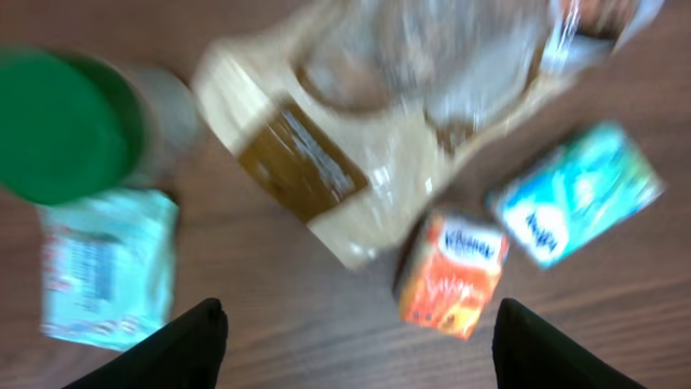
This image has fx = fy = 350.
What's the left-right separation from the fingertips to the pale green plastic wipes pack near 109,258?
left 147 millimetres

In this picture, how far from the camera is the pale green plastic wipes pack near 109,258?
roughly 215 millimetres

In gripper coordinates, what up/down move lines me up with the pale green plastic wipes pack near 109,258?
down 58 millimetres

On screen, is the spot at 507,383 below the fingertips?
yes

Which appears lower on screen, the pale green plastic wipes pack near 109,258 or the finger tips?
the finger tips

